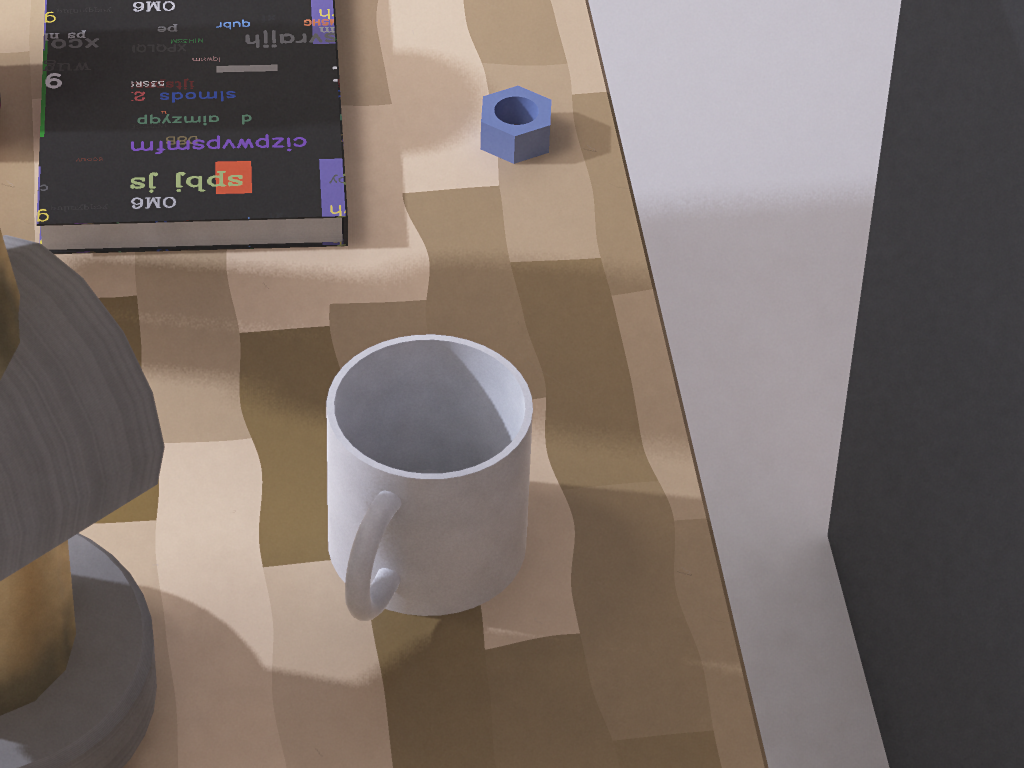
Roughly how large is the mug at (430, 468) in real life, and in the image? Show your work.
True size: about 11.3 cm
Edges: (430, 335), (430, 615)
Size in the image = 615 - 335 = 280 px
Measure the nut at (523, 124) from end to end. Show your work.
True size: about 3.1 cm
Edges: (481, 123), (549, 126)
Size in the image = sqrt((549 - 481)^2 + (126 - 123)^2) = 68 px
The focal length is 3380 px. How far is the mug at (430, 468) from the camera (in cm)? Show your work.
Depth = focal length * true size / size in the image = 3380 * 11.3 / 280 = 136.4 cm
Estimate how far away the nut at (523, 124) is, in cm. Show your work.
Depth = focal length * true size / size in the image = 3380 * 3.1 / 68 = 154.1 cm
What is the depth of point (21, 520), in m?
1.196
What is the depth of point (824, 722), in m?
2.395
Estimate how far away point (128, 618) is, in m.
1.314
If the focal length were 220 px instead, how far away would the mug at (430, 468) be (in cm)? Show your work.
Depth = focal length * true size / size in the image = 220 * 11.3 / 280 = 8.9 cm
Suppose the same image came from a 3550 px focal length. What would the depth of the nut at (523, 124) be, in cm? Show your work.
Depth = focal length * true size / size in the image = 3550 * 3.1 / 68 = 161.8 cm
